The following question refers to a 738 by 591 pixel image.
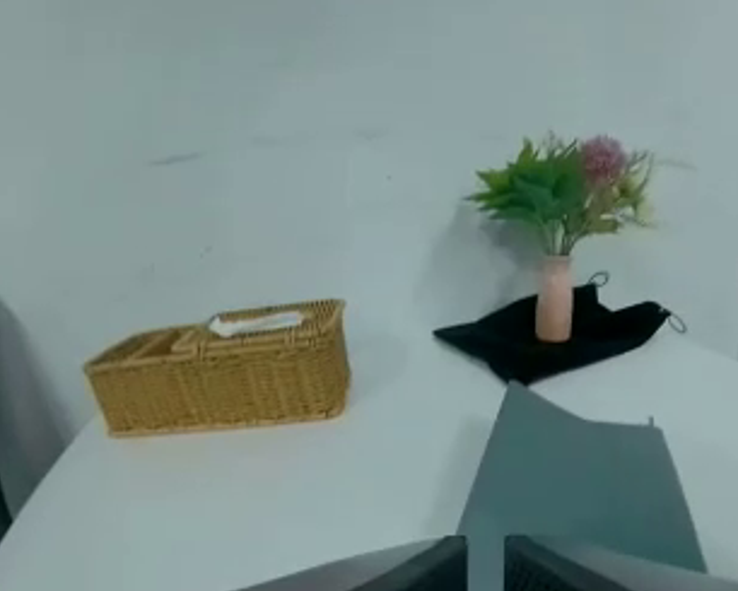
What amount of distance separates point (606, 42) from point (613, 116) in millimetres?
144

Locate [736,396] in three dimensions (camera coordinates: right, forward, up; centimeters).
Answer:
(40.7, 26.4, -10.2)

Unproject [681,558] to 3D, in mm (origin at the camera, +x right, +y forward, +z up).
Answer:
(173, 124, -152)

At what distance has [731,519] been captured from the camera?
5.38 inches

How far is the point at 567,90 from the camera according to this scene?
1.760 ft

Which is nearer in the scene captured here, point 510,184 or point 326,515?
point 326,515

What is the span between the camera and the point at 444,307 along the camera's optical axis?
59.0 cm

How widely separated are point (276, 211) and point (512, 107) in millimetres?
392

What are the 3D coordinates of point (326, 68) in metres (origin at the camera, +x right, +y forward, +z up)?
(-0.071, 0.494, 0.313)

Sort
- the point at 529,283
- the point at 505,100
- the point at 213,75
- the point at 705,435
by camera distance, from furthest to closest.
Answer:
the point at 529,283
the point at 505,100
the point at 213,75
the point at 705,435

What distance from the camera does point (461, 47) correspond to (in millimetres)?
506

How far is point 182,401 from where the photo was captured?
0.384m

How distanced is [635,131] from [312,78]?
57.9 centimetres

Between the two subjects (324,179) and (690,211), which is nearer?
(324,179)

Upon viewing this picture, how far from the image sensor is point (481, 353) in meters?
0.457

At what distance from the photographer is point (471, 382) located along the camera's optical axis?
1.348ft

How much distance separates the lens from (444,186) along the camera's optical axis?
55.1 cm

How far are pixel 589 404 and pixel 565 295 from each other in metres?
0.210

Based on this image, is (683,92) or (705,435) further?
(683,92)

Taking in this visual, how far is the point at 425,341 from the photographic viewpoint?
560mm

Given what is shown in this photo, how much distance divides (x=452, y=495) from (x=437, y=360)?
0.828ft

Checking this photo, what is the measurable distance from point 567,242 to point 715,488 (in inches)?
15.31

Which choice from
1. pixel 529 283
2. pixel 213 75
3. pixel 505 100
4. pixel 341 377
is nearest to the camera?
pixel 341 377
